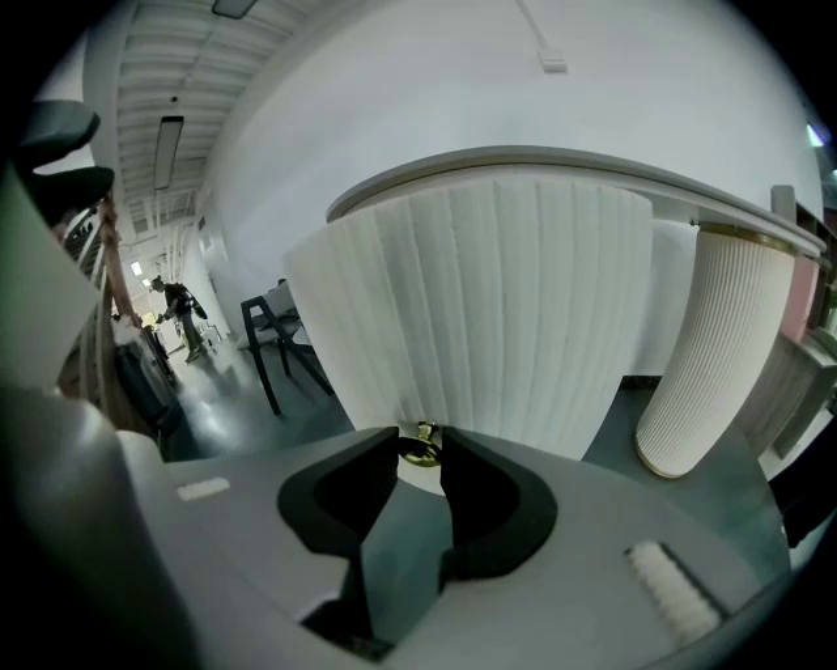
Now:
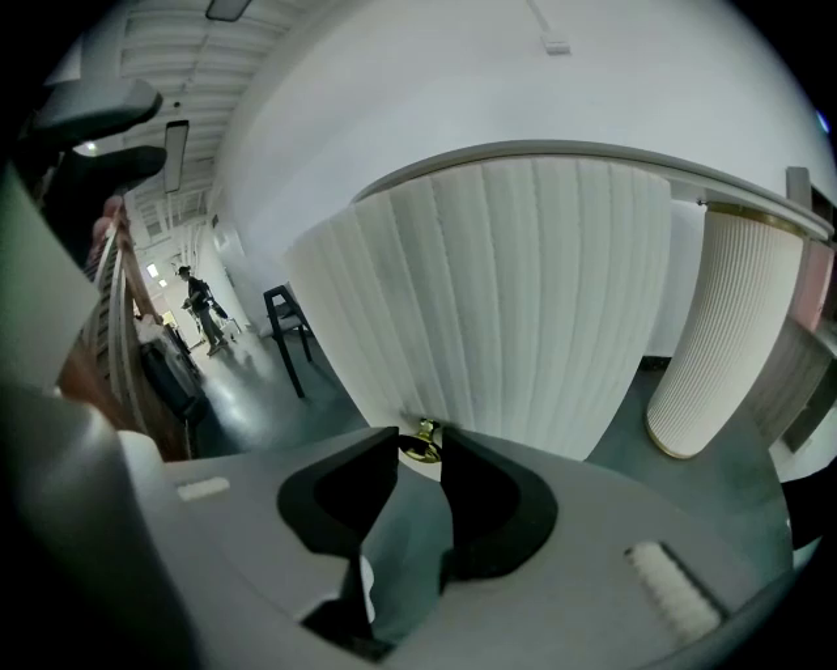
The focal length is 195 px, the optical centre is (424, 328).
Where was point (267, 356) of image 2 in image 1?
[246, 367]
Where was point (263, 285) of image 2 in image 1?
[243, 294]
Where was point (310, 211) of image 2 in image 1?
[296, 219]
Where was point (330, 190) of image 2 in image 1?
[317, 199]
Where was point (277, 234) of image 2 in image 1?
[262, 241]
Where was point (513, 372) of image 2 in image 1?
moved
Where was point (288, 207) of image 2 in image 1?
[274, 214]
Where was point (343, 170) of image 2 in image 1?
[331, 179]
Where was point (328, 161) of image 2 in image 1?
[318, 169]
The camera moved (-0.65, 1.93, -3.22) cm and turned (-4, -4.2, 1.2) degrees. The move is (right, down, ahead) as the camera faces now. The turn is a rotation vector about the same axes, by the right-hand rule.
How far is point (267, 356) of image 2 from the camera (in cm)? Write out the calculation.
In image 1: (246, 367)
Lens distortion: too large to triangulate
Estimated depth: about 157.6 cm
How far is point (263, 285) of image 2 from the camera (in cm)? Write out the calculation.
In image 1: (243, 294)
Lens distortion: too large to triangulate
Estimated depth: about 184.8 cm
